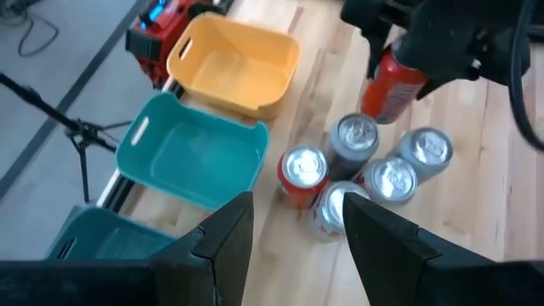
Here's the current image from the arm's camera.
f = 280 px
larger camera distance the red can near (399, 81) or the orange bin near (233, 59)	The orange bin
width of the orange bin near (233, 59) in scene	21.2 centimeters
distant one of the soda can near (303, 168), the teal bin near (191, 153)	The teal bin
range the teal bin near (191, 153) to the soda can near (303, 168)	22.4 centimeters
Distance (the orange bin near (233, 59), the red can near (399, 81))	34.0 centimeters
